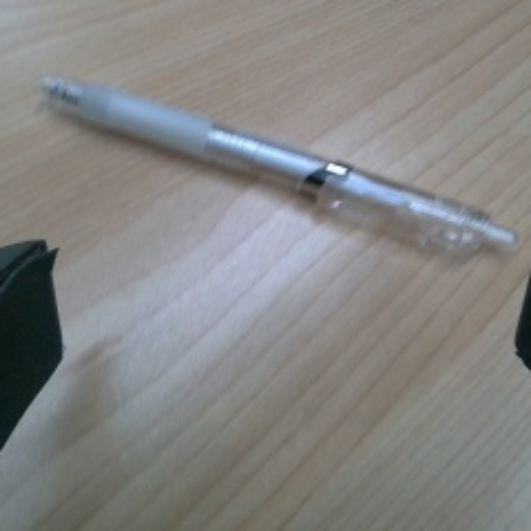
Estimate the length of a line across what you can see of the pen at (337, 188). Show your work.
Actual size: about 14.8 cm
Edges: (43, 87), (509, 248)
Size in the image = sqrt((509 - 43)^2 + (248 - 87)^2) = 493 px
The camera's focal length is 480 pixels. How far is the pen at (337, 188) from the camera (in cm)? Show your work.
Distance from the camera = focal length * actual size / size in the image = 480 * 14.8 / 493 = 14.4 cm
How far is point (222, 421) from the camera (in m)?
0.117
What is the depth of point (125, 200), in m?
0.137
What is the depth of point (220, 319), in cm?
12.7
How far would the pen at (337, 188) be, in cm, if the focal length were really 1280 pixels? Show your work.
Distance from the camera = focal length * actual size / size in the image = 1280 * 14.8 / 493 = 38.4 cm
